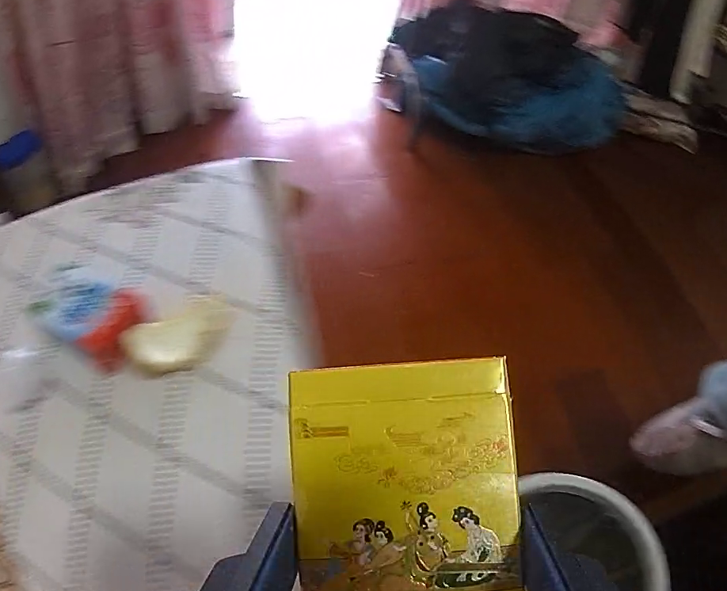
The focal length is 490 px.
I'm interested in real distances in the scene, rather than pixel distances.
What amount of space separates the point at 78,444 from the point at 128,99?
112.9 cm

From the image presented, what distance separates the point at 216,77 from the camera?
1.20m

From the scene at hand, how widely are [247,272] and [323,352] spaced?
1.582 feet

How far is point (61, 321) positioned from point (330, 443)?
0.894 ft

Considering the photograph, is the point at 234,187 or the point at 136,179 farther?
the point at 136,179

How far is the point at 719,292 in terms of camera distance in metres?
1.00

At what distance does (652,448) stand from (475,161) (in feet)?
2.86

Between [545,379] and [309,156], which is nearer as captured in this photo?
[545,379]

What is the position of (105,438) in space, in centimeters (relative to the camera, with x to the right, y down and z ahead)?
(-16.7, 8.3, 26.9)

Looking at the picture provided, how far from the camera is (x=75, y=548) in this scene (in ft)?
0.74

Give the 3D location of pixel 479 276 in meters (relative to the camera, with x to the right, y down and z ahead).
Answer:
(0.229, -0.040, 0.951)

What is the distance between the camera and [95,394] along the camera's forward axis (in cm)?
28.8

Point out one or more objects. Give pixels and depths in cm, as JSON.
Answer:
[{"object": "pale yellow peel", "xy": [173, 343], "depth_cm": 30.1}, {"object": "blue-and-orange carton", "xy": [90, 315], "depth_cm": 29.0}, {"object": "table", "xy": [150, 450], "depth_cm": 26.7}, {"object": "yellow cigarette pack", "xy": [409, 553], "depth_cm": 9.4}]

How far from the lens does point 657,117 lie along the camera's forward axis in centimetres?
137.5

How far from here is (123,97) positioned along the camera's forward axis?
1.08 metres

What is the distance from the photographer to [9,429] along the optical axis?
0.27 metres

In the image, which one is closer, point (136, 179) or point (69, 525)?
point (69, 525)

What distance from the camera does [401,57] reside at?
1.21 m
